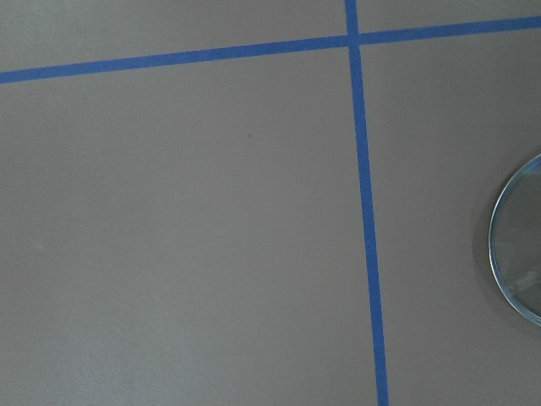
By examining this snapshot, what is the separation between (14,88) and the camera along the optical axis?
0.360 metres

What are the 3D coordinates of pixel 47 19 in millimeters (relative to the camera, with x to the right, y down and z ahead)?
(-203, -168, 356)

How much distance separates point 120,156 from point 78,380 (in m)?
0.216

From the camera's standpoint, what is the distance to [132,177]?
0.361m

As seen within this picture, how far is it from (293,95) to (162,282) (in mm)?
209

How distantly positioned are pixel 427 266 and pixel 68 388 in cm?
35.7

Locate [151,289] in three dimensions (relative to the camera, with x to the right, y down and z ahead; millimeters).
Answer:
(-111, 79, 366)

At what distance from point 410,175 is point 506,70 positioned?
125 millimetres

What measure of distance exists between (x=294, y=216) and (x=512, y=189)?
7.70 inches

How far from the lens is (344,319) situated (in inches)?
14.24

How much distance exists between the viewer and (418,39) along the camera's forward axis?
0.347m

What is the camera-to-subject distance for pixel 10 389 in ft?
1.229

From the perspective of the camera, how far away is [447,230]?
355 mm

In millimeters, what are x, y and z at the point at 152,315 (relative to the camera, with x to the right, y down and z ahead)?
(-110, 104, 367)

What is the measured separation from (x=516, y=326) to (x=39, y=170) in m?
0.462

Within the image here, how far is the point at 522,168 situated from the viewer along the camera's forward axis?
0.345 metres

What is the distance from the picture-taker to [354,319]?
1.186ft

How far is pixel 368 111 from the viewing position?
0.352m
